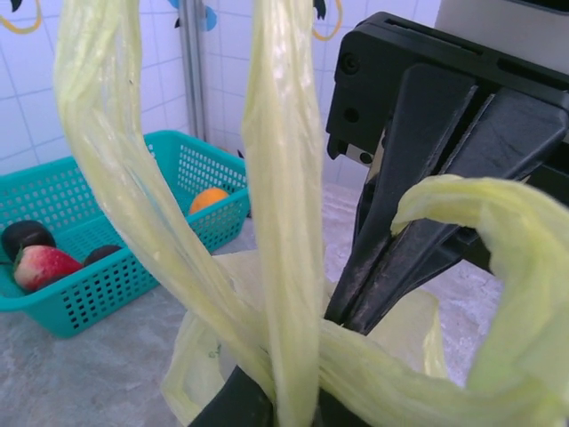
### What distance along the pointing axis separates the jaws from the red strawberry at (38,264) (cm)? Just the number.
27.1

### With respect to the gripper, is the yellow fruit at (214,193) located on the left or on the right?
left

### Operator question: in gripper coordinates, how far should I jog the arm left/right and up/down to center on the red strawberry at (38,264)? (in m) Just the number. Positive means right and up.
[-0.298, -0.171]

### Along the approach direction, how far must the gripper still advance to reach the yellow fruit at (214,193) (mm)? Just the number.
406

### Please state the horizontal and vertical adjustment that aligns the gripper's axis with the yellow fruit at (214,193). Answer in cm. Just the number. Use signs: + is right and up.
[-10.6, -13.8]

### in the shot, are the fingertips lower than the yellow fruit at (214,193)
yes

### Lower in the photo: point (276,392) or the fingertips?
point (276,392)

